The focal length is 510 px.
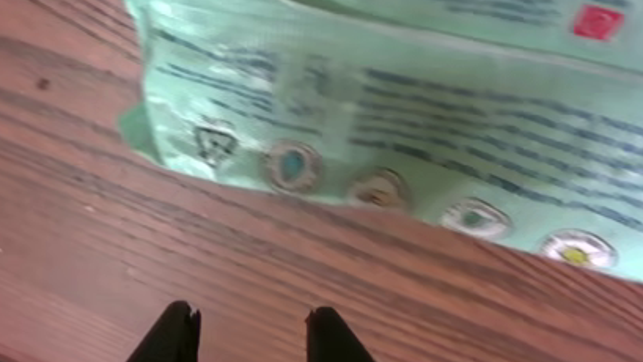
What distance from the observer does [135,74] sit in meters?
0.12

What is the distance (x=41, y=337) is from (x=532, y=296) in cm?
19.6

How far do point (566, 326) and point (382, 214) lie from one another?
0.07m

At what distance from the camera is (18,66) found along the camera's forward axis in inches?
4.82

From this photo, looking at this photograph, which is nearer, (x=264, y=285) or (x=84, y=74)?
(x=84, y=74)

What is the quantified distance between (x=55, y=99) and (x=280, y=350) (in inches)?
4.71

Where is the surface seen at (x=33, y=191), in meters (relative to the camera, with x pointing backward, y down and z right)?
(-0.153, 0.003, -0.091)

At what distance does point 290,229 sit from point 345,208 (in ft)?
0.06

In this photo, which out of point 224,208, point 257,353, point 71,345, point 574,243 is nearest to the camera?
point 574,243

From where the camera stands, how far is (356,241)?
149 millimetres

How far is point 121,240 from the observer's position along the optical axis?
0.16m

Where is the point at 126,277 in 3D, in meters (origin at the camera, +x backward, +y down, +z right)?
(-0.177, 0.034, -0.069)

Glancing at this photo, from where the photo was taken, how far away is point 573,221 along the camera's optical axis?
0.311ft

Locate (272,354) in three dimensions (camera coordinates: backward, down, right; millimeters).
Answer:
(-196, 65, -19)

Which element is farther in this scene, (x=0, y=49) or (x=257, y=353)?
(x=257, y=353)

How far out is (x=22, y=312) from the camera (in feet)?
0.67

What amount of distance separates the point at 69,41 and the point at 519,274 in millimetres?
133

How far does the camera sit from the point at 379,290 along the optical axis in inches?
6.36

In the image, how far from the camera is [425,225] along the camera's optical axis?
14.1 cm

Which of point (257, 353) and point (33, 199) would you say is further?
point (257, 353)

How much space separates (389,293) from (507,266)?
3.5 centimetres

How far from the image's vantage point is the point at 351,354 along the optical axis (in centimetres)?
7.5

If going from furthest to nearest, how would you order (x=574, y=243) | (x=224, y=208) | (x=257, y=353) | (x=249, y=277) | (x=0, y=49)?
1. (x=257, y=353)
2. (x=249, y=277)
3. (x=224, y=208)
4. (x=0, y=49)
5. (x=574, y=243)
